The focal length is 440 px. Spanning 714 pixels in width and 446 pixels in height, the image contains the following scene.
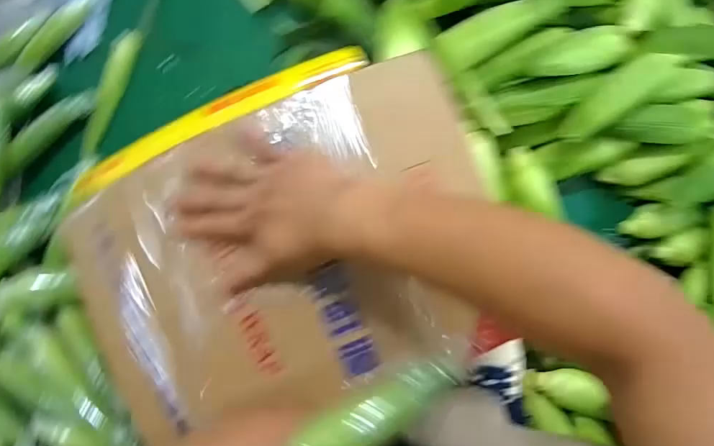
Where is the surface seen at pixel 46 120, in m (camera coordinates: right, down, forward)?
(-0.522, -0.190, 0.596)

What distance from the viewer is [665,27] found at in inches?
20.28

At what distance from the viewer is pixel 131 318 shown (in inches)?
15.27

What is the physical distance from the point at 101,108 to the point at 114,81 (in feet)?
0.152

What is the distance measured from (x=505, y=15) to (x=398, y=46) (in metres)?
0.142

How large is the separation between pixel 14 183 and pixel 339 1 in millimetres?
611

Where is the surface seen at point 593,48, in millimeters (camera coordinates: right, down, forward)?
(308, -249, 506)

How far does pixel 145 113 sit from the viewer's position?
616 millimetres

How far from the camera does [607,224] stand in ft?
2.052

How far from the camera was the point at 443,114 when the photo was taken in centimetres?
40.8

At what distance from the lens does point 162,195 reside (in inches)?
15.85

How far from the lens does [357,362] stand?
1.276 ft

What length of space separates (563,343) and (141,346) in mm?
365

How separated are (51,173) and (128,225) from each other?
0.350 m

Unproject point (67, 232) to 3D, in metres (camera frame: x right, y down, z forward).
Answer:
(-0.353, -0.002, 0.455)

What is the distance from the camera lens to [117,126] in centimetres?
60.6

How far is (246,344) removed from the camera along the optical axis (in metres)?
0.393
